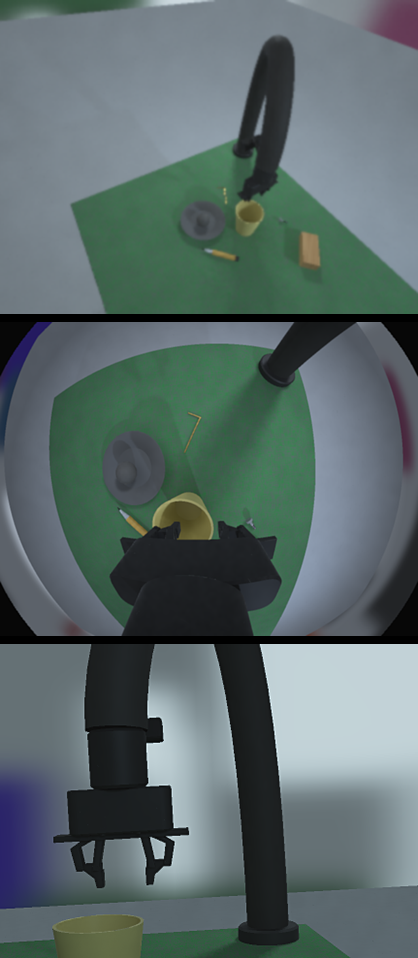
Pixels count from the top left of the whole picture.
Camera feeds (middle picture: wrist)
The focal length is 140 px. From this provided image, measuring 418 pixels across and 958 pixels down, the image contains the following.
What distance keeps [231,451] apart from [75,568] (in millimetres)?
2187

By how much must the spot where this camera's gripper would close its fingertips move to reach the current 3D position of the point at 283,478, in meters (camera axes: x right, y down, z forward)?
(0.168, -0.052, 0.127)

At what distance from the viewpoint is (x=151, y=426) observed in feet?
0.844

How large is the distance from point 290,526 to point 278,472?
0.453 feet

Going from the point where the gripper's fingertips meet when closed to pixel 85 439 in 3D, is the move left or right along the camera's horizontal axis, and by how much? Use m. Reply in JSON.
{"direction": "left", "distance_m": 0.290}

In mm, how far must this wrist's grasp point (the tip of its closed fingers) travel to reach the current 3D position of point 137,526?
188

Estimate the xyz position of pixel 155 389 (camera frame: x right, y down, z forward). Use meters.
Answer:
(-0.111, -0.185, 0.247)

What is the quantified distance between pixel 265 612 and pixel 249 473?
1.706 ft

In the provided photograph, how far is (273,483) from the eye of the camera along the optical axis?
28.0 centimetres

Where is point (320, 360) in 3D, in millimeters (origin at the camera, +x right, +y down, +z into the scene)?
(1150, -1210, 800)

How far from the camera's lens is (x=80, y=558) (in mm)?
293

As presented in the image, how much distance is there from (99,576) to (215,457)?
1.723 ft

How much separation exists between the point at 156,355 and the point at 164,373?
0.066 metres

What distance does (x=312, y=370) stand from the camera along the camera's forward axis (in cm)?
81.9

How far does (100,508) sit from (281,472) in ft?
1.382

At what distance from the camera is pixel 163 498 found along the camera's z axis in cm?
27.6

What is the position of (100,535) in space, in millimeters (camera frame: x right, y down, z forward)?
(-283, 145, 283)

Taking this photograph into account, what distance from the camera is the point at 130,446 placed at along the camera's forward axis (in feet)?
0.834

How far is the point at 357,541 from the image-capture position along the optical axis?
1.094m

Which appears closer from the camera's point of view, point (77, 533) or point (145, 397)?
point (145, 397)

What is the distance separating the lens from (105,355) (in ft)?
2.410

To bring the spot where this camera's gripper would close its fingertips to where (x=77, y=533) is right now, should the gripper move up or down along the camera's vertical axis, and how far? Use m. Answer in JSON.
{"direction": "down", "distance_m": 0.108}

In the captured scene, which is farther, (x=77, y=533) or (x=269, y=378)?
(x=77, y=533)

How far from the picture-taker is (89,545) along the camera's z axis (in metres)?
0.286
